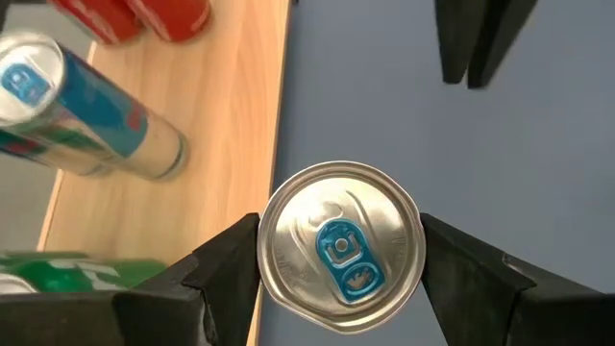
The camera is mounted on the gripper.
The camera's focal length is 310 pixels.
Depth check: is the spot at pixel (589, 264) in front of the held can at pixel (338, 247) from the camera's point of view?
no

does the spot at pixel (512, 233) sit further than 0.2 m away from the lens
yes

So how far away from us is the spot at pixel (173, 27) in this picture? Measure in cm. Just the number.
28.6

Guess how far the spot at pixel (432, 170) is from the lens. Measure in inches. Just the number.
12.1

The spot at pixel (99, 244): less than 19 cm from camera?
no

